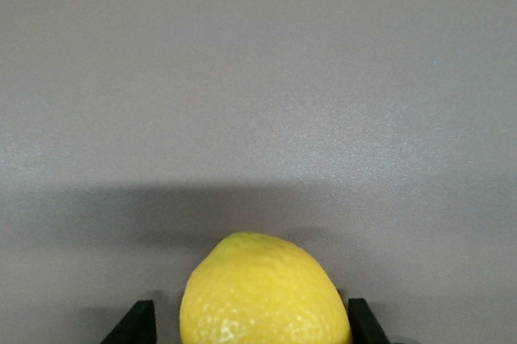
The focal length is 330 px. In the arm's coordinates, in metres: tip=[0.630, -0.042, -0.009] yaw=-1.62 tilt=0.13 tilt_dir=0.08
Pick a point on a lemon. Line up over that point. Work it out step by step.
Lemon: pixel (264, 314)
Going straight down, the gripper lands at: (252, 304)
Offset right in the picture ≈ 0.008 m
Offset up in the picture ≈ 0.017 m (as if seen from straight overhead; perspective puts the point's pixel below the landing spot)
Picture right, in the arm's axes = (cos(yaw), sin(yaw)) = (cos(-1.62), sin(-1.62)) = (-0.049, -0.999)
Picture up, in the arm's axes = (-sin(yaw), cos(yaw)) = (0.999, -0.049)
Move = offset right × picture right + offset up × picture up = 0.008 × (-0.049, -0.999) + 0.017 × (0.999, -0.049) = (0.017, -0.009) m
Goal = tip + move = (0.630, -0.042) + (0.017, -0.009) = (0.647, -0.051) m
Distance to move = √(0.017² + (-0.009)²) = 0.019 m
Lined up before moving (within 0.02 m)? 0.019 < 0.02, so yes
